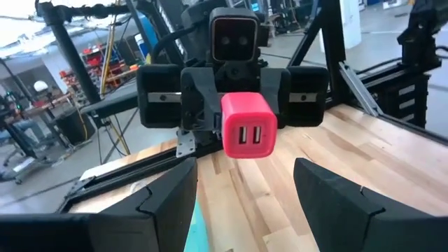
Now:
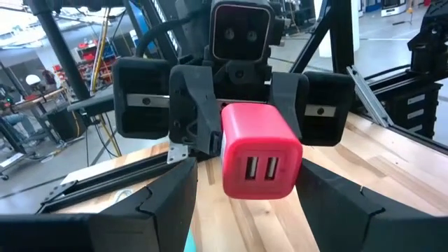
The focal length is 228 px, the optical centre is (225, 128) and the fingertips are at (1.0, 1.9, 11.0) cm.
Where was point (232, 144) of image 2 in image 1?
[228, 118]
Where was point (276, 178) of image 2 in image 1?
[261, 141]
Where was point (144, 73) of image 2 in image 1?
[160, 75]
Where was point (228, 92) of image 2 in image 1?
[227, 86]
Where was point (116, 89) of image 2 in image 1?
[139, 89]
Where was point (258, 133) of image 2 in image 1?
[246, 110]
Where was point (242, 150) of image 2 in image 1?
[235, 122]
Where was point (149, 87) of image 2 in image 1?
[165, 86]
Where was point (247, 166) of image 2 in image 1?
[240, 134]
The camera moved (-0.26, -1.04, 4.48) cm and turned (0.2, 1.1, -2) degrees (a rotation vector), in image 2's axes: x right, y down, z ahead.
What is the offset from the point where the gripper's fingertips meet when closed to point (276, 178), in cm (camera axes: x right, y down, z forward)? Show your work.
Same point in image 1: (261, 141)
Lens distortion: small
Without the rotation = (261, 141) rotated by (-0.2, -1.1, 2) degrees = (256, 143)
Parallax in y = 143 - 178 = -35 px
Pixels from centre = 143 - 128 = 15 px
Depth = (focal length * move down - pixels from centre * move ahead) / parallax = (228 * (-1.04) - 15 * 4.48) / (-35) = (-237.12 - 67.2) / (-35) = -304.32 / (-35) = 8.7 cm
Right of the camera = (x - centre x) * depth / focal length = (276 - 225) * 8.7 / 228 = 1.9 cm
Down from the camera = (y - centre y) * depth / focal length = (178 - 128) * 8.7 / 228 = 1.9 cm
From the fingertips = (right, down, depth) - fingertips = (1.9, 1.9, 8.7) - (1.0, 1.9, 11.0) = (0.9, 0.0, -2.3) cm
Between the fingers? yes
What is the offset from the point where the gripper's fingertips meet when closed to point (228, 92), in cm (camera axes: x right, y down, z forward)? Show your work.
Same point in image 1: (227, 86)
Lens distortion: small
Without the rotation = (227, 86) rotated by (-0.2, -1.1, 2) degrees = (224, 87)
Parallax in y = 87 - 92 = -5 px, too small to triangulate
Estimated depth ~ 18.5 cm
Right of the camera = (x - centre x) * depth / focal length = (228 - 225) * 18.5 / 228 = 0.2 cm
Down from the camera = (y - centre y) * depth / focal length = (92 - 128) * 18.5 / 228 = -2.9 cm
From the fingertips = (right, down, depth) - fingertips = (0.2, -2.9, 18.5) - (1.0, 1.9, 11.0) = (-0.8, -4.8, 7.5) cm
Between the fingers? no
